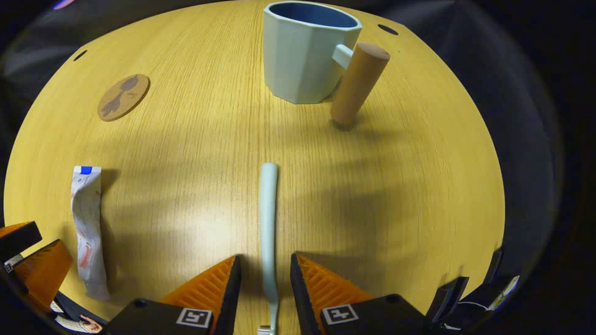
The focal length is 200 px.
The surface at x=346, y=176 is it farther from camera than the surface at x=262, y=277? yes
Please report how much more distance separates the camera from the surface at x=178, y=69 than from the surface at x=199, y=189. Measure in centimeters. 4.2 centimeters
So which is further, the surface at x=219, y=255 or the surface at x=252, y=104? the surface at x=252, y=104
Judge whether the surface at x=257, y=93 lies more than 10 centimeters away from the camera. yes
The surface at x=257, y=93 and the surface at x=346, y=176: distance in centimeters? 12.8 centimeters
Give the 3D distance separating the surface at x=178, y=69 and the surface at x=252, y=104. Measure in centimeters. 12.7 centimeters
